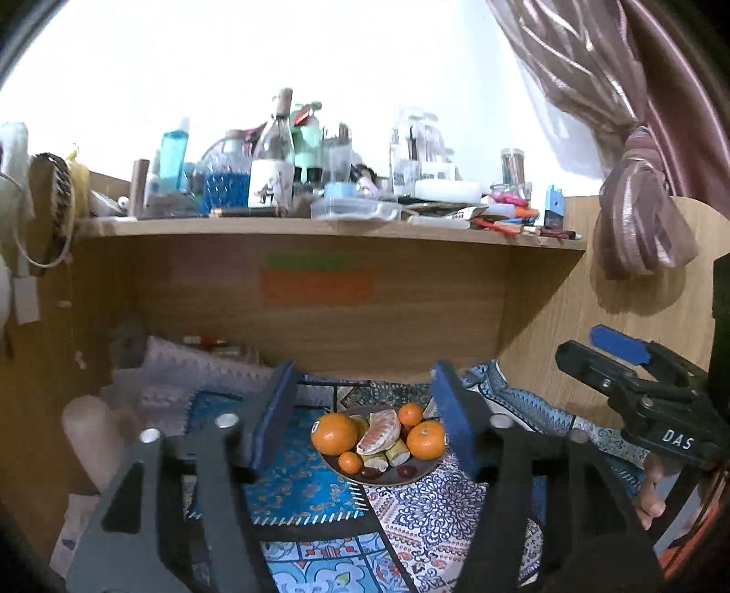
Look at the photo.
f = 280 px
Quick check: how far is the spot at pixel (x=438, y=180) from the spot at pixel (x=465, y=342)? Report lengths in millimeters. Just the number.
385
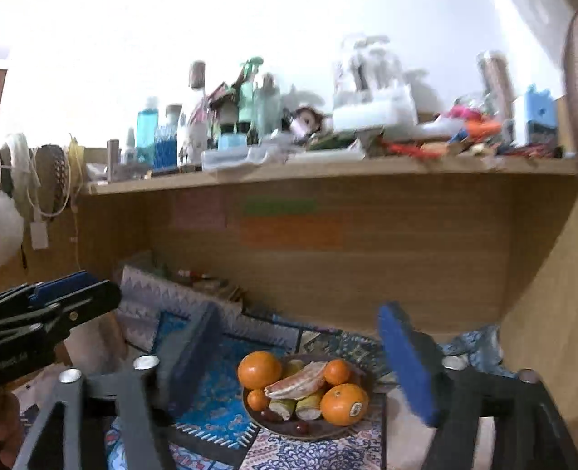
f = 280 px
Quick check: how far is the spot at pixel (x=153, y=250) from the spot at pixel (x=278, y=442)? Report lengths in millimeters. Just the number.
525
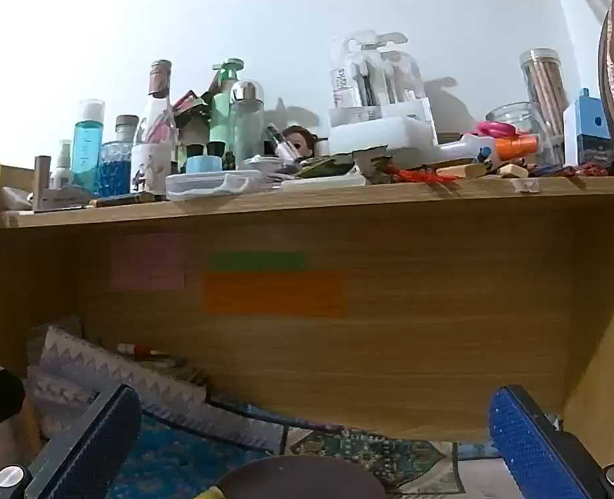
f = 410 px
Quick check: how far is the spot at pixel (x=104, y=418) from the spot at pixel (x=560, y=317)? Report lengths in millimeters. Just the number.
546
